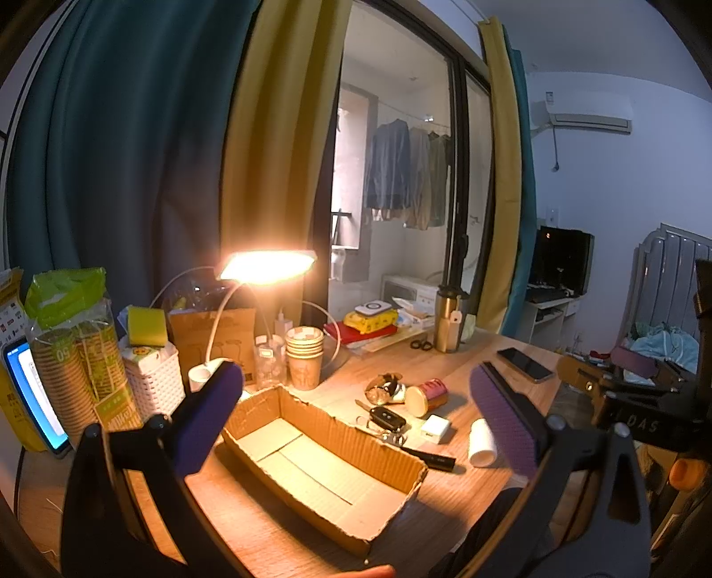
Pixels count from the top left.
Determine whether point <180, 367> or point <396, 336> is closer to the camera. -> Point <180, 367>.
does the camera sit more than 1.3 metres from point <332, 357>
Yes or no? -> No.
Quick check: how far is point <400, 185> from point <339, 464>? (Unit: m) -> 1.723 metres.
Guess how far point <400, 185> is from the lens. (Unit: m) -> 1.732 metres.
